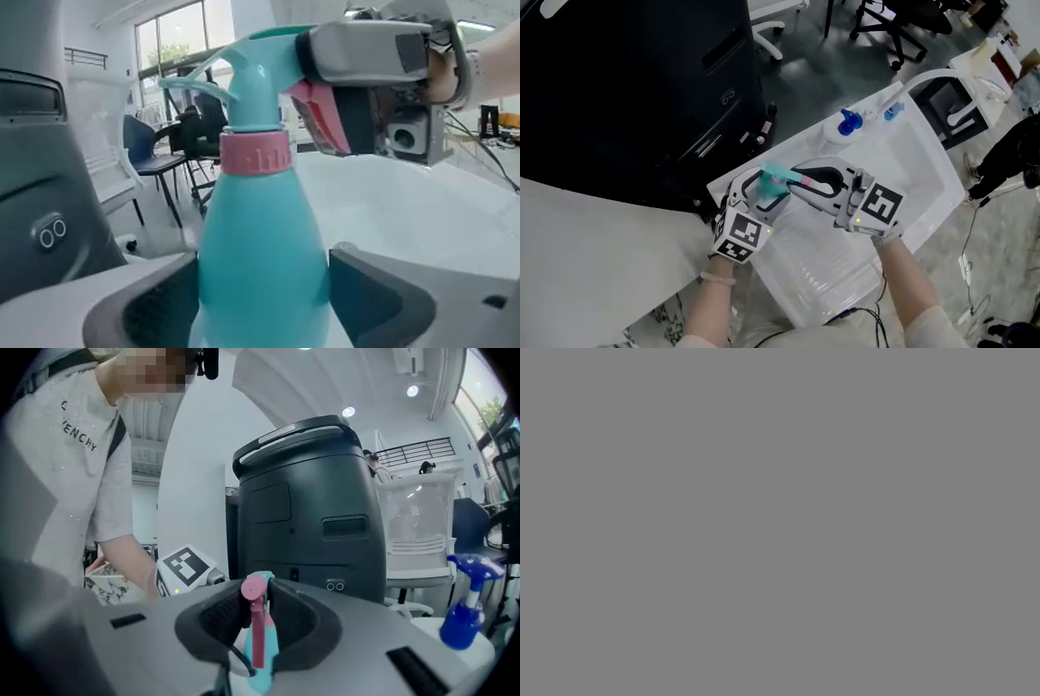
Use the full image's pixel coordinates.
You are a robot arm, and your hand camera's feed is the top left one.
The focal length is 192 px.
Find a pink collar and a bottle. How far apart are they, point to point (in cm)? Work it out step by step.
Pink collar: pixel (255, 154), depth ~ 9.1 cm
Bottle: pixel (257, 234), depth ~ 8.6 cm
Gap in the image plane ~ 3.7 cm
Depth gap = 9.1 - 8.6 = 0.5 cm
Total distance = sqrt(gap in the image plane**2 + depth gap**2) = sqrt(3.7**2 + 0.5**2) = 3.7 cm
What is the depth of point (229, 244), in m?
0.088
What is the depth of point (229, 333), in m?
0.084
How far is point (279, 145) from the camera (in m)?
0.095
